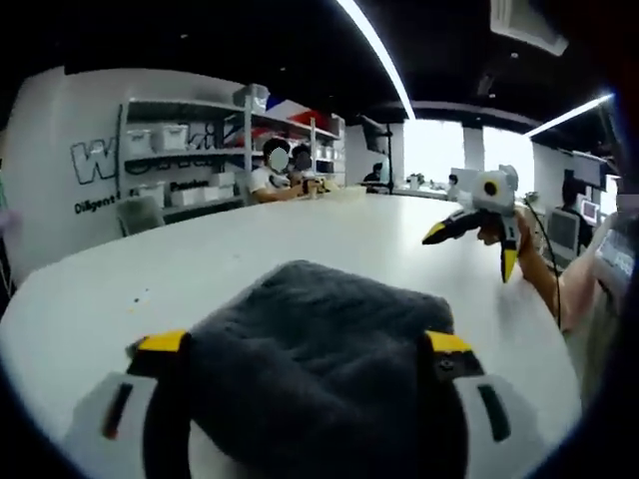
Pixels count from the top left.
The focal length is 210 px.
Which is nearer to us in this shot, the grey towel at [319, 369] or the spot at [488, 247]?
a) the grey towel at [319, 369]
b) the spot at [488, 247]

a) the grey towel at [319, 369]

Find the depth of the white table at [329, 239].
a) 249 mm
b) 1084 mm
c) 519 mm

c) 519 mm

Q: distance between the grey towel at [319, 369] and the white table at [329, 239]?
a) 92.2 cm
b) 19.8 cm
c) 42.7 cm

c) 42.7 cm

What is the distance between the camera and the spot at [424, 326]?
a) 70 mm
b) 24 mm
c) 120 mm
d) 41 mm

c) 120 mm

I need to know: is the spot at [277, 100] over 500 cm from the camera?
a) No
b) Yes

a) No

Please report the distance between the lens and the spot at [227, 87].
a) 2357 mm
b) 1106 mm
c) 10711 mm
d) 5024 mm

a) 2357 mm

